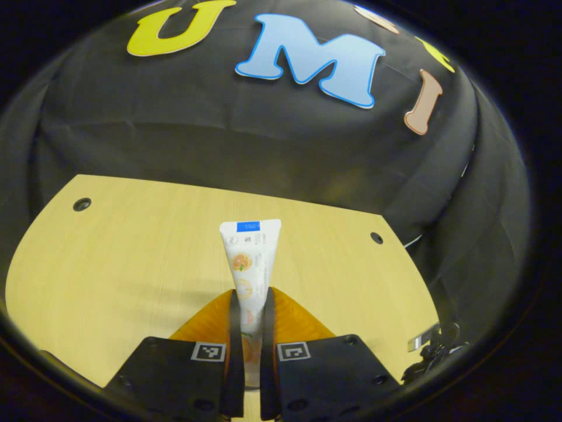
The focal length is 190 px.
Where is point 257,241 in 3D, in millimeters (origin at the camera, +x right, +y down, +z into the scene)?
(-15, 23, 118)

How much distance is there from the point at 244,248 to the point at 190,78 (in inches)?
20.59

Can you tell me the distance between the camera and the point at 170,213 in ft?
1.187

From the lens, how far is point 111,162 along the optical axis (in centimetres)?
40.7

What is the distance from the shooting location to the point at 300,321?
97 mm

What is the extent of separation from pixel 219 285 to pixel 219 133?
424 millimetres

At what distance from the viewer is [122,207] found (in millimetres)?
317

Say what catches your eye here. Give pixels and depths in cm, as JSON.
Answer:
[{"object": "white toothpaste tube", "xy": [250, 258], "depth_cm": 11.7}, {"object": "wooden desktop", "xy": [123, 251], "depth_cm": 23.6}, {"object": "black cloth wall", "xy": [229, 135], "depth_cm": 45.2}]

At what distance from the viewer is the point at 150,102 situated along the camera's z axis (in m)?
0.338

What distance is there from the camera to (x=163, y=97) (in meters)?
0.342

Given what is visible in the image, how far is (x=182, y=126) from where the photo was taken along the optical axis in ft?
1.346

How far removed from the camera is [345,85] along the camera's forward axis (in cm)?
37.9

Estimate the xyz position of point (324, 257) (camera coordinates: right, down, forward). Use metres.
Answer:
(0.101, 0.118, 0.405)

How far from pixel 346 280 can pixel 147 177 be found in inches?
25.84

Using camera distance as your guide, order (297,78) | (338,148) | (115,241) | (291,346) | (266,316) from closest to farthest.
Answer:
(291,346) → (266,316) → (115,241) → (297,78) → (338,148)

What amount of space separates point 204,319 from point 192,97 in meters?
0.539

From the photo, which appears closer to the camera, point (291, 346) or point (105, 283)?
point (291, 346)

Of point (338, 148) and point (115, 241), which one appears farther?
point (338, 148)
